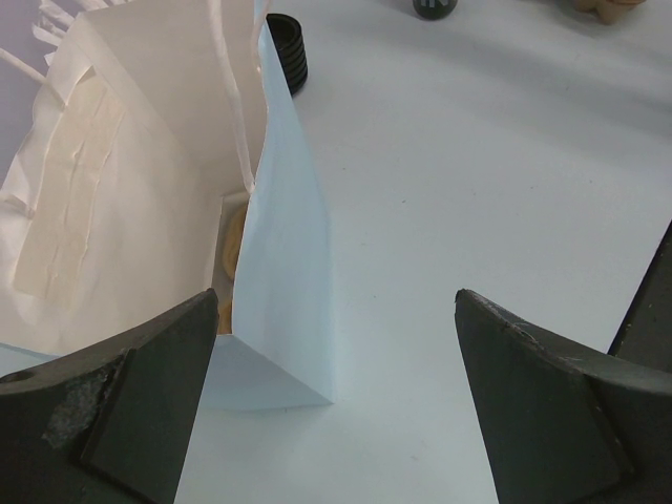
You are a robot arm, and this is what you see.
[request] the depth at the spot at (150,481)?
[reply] 9.8 centimetres
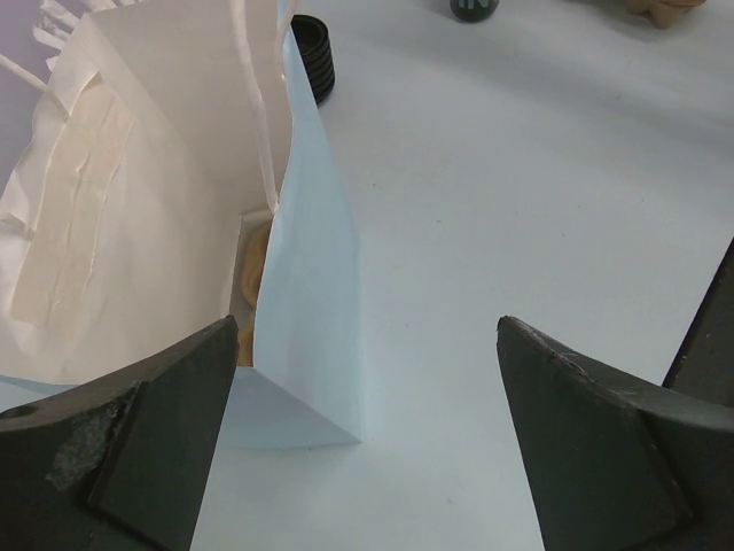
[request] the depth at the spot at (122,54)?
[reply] 26.9 centimetres
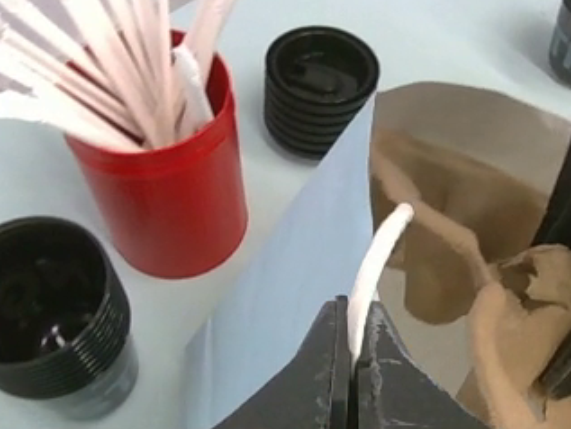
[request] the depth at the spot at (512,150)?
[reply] 27.6 centimetres
